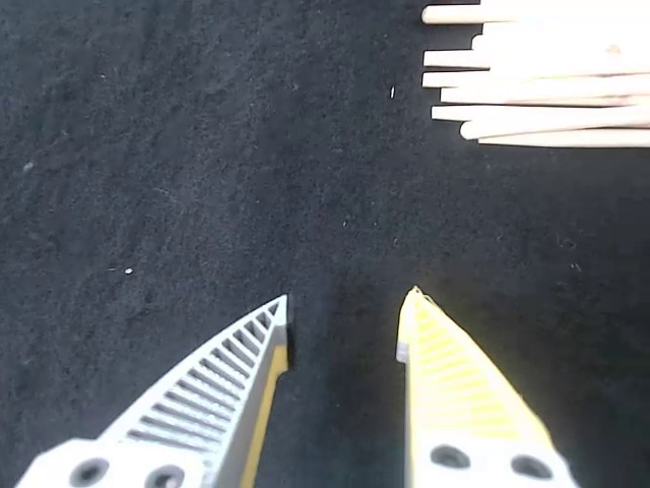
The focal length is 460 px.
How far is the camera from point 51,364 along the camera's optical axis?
16.2 cm

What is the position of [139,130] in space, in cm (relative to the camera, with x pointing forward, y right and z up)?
(17.7, -6.7, 4.1)

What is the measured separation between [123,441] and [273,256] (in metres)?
0.084

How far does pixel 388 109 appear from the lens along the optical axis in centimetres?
16.3

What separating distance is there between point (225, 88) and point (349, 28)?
2.02 inches

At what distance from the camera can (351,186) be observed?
15.9cm

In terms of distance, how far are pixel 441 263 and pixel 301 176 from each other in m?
0.056

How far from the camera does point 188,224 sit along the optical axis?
16.5cm

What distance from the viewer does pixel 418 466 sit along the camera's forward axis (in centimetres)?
6.8

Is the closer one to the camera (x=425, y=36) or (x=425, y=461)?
(x=425, y=461)

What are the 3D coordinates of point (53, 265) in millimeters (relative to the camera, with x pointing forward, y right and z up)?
(170, -96, -10)

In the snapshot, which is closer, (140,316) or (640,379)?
(640,379)

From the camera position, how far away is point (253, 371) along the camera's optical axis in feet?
0.338

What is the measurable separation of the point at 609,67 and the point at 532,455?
0.428ft

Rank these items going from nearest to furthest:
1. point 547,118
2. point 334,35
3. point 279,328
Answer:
point 279,328, point 547,118, point 334,35

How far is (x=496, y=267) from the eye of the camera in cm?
14.6

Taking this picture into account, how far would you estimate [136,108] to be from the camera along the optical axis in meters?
0.179

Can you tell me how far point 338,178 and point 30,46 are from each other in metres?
0.144

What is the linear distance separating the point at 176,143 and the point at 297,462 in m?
0.118

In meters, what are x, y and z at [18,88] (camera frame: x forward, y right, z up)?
(0.190, -0.121, 0.061)

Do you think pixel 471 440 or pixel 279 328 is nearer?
pixel 471 440

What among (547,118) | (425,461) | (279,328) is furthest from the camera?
(547,118)

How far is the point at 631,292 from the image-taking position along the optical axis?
0.138m
